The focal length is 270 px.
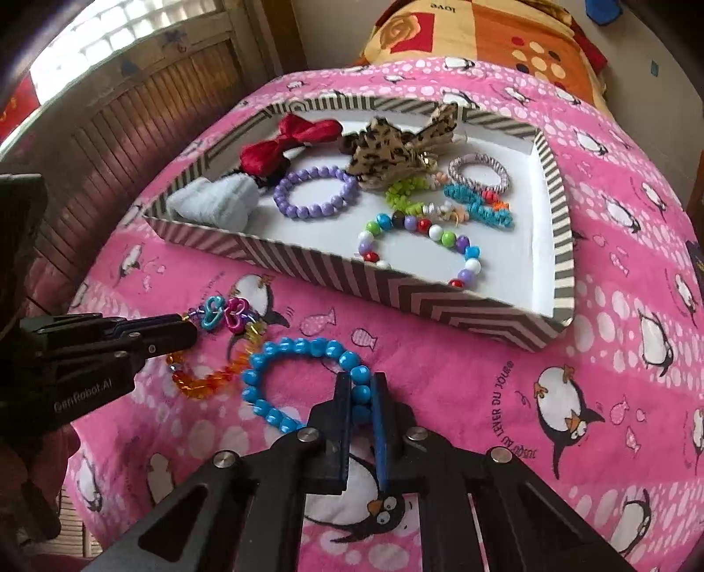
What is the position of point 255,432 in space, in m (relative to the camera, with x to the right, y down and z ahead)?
(-0.052, 0.063, 0.125)

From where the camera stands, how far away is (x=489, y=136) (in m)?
0.211

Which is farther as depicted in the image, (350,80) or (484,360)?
(350,80)

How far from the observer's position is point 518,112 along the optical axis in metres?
0.238

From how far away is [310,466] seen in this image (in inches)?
2.58

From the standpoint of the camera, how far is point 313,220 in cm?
18.7

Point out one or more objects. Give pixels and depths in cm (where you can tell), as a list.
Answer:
- blue bracelet [304, 378]
- pink blanket [462, 352]: 13.0 cm

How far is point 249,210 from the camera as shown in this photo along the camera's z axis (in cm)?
18.5

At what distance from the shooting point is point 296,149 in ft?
0.808

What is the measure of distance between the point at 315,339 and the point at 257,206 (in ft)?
0.450

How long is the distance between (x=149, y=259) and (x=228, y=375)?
6.81 inches

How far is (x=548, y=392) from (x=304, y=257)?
146 millimetres

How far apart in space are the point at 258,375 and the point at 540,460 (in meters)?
0.154

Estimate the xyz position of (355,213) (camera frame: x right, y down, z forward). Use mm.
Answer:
(1, -70, 184)

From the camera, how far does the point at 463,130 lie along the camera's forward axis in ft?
0.723

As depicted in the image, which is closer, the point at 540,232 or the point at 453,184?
the point at 540,232

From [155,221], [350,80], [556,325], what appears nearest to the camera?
[556,325]

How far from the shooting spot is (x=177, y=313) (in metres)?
0.170
